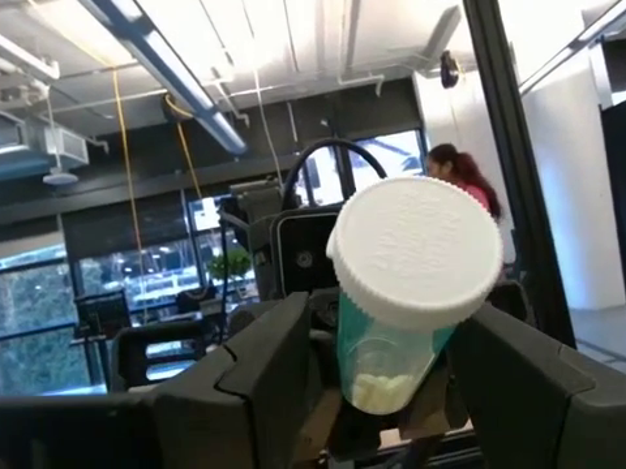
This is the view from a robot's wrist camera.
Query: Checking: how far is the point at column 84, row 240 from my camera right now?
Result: The point at column 84, row 240 is at a depth of 4.441 m.
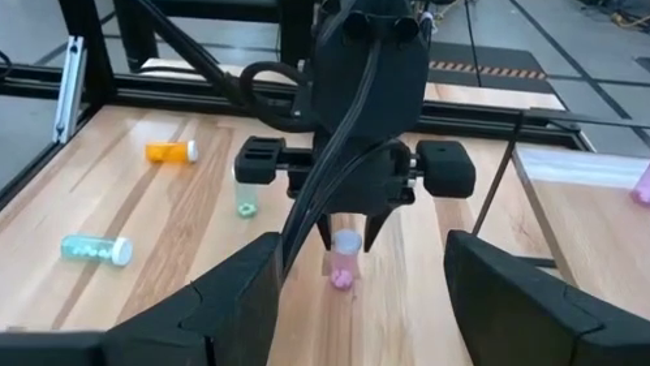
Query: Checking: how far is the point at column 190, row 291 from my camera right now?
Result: The point at column 190, row 291 is at a depth of 0.072 m.
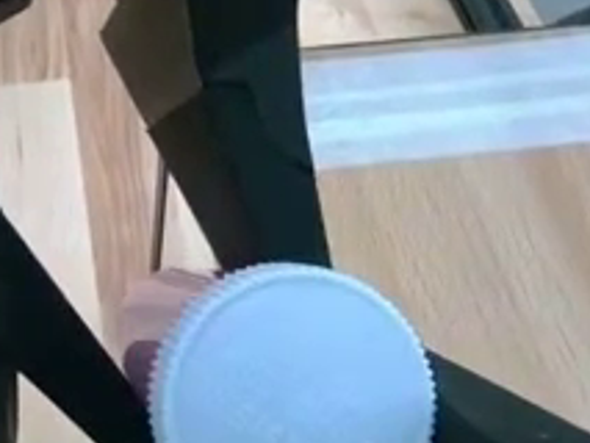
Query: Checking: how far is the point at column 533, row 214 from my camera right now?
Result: The point at column 533, row 214 is at a depth of 0.268 m.
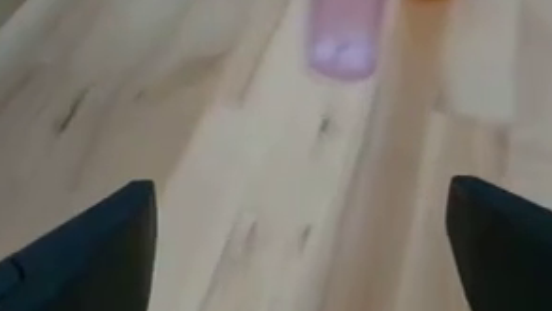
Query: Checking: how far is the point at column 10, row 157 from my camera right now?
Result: The point at column 10, row 157 is at a depth of 0.352 m.
